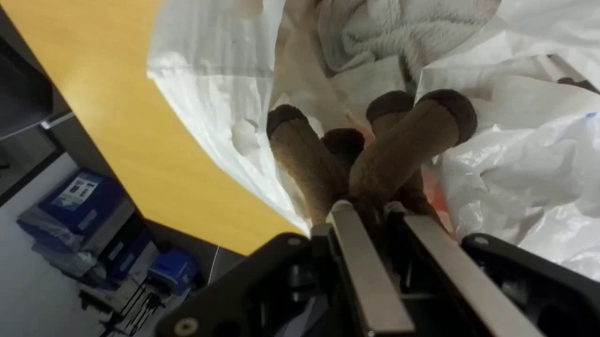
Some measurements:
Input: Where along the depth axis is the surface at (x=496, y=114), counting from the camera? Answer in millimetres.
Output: 222 mm.
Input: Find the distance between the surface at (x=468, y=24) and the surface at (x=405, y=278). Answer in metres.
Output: Roughly 0.19 m in a straight line.
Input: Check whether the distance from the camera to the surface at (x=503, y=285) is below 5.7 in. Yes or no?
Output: Yes
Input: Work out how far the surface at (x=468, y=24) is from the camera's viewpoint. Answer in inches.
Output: The depth is 9 in.
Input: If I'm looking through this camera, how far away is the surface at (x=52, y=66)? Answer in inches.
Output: I'd estimate 23 in.
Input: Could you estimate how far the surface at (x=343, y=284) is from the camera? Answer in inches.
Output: It's roughly 4 in from the lens.
